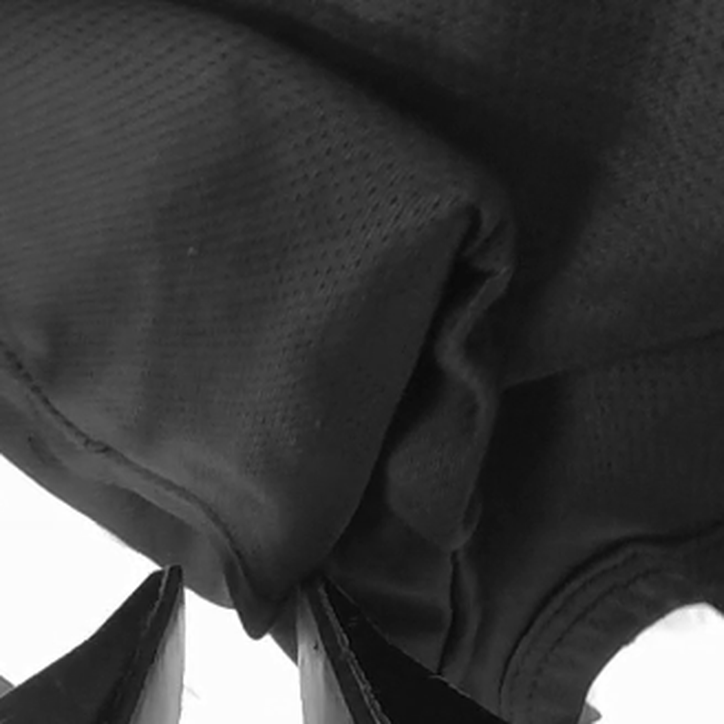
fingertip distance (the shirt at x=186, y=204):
0.07 m
